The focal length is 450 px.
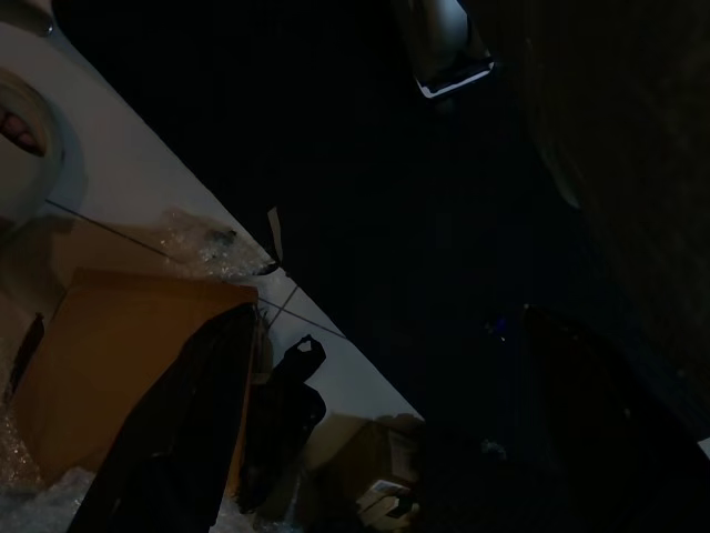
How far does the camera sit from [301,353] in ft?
2.672

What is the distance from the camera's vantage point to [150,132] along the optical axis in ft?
2.096

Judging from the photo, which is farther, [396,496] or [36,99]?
[396,496]

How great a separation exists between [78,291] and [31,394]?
0.151 metres

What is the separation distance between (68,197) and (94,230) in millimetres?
63

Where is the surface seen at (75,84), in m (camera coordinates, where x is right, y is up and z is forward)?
(-0.381, 0.247, 0.594)

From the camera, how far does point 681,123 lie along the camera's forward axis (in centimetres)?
8.5

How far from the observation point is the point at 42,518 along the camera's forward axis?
42.9cm

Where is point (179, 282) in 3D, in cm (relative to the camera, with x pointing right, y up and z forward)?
(-26.1, -2.5, 65.1)

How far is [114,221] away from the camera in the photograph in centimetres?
70.0

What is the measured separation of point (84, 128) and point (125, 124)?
0.057 meters

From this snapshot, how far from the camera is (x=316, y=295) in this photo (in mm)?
808

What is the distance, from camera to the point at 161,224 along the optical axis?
2.326 feet

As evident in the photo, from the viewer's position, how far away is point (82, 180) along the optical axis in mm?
663

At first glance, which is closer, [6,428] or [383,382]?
[6,428]

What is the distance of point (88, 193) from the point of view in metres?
0.674

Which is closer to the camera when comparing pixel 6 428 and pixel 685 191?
pixel 685 191

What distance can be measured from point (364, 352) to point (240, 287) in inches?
12.71

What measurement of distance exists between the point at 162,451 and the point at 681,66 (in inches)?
4.46

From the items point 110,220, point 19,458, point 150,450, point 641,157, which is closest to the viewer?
point 150,450

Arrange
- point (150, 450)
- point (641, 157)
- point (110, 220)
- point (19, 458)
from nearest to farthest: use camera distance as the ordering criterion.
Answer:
1. point (150, 450)
2. point (641, 157)
3. point (19, 458)
4. point (110, 220)

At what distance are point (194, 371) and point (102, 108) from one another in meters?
0.669

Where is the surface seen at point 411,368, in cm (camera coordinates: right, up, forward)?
(11.7, -21.3, 92.2)
